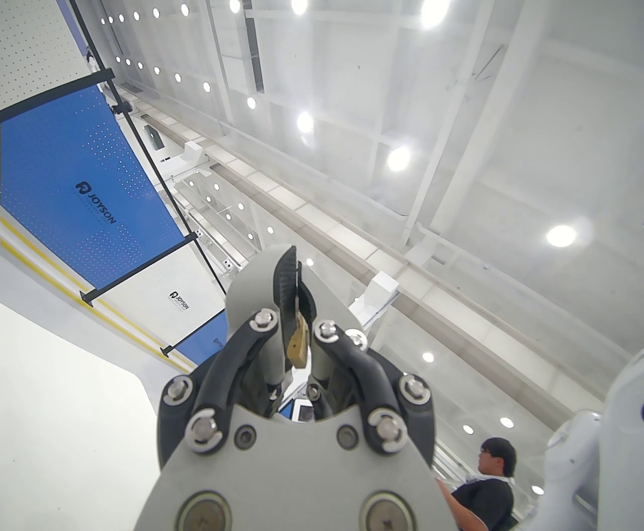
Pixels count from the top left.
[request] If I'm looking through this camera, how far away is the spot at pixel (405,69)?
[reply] Its depth is about 3.105 m.
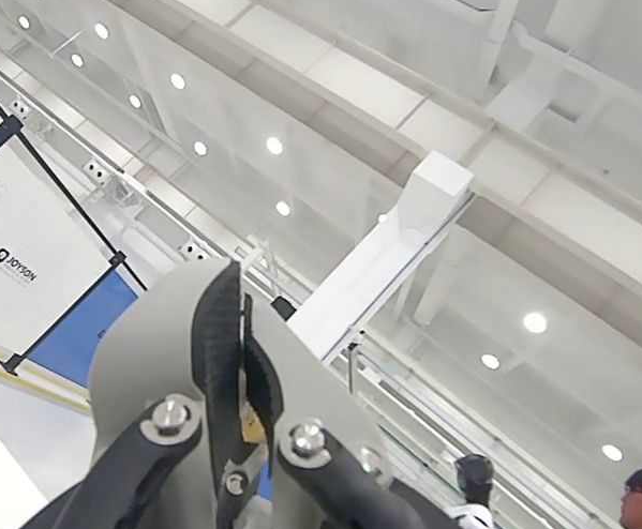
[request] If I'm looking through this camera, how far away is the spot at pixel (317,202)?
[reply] Its depth is about 6.829 m.
